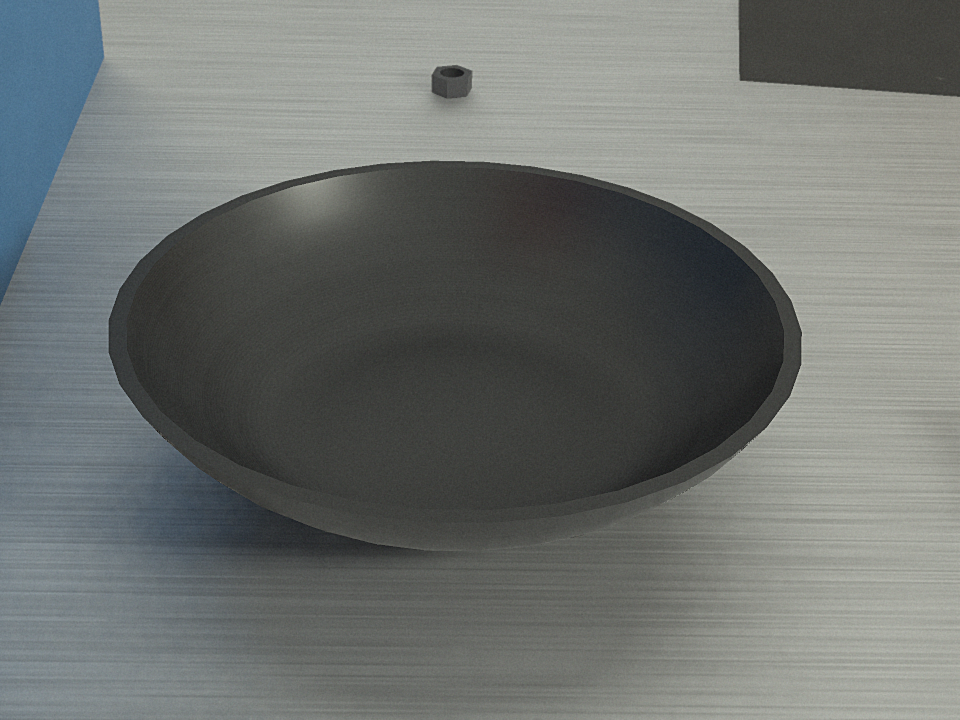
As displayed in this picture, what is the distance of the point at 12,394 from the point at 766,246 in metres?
0.163

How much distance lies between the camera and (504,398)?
0.301 meters

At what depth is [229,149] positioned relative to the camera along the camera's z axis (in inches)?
15.59

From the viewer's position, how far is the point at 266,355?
30.6 cm

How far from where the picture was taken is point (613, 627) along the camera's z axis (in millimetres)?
255

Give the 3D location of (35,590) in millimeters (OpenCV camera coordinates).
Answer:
(-70, 36, 259)

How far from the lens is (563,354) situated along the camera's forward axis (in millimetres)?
314

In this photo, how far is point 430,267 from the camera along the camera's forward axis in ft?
1.077

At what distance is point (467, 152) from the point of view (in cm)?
39.8

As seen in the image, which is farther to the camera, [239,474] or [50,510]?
[50,510]

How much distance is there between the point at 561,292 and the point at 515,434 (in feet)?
0.141

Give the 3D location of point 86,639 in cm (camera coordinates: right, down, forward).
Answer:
(-6.0, 4.3, 25.0)

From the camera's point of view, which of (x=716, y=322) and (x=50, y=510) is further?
(x=716, y=322)

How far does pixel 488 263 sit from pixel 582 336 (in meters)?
0.026

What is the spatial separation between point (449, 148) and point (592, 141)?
0.117ft

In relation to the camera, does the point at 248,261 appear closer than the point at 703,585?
No

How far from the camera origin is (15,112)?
0.344 meters
